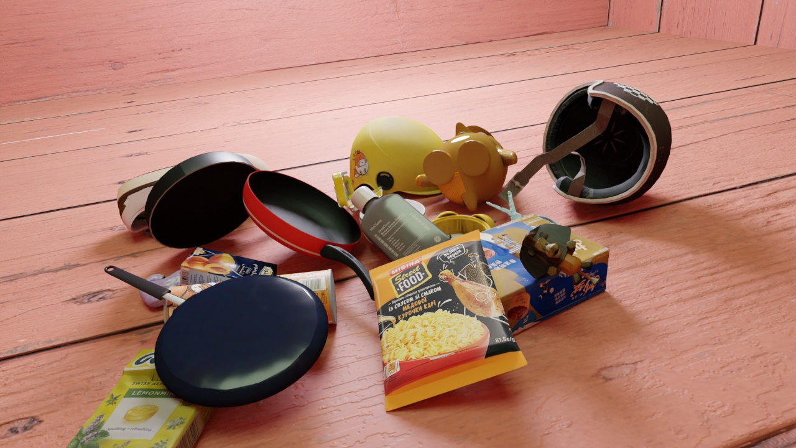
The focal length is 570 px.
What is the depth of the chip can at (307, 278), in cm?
76.9
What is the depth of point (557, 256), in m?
0.675
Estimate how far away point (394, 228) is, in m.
0.850
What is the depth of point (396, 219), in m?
0.935
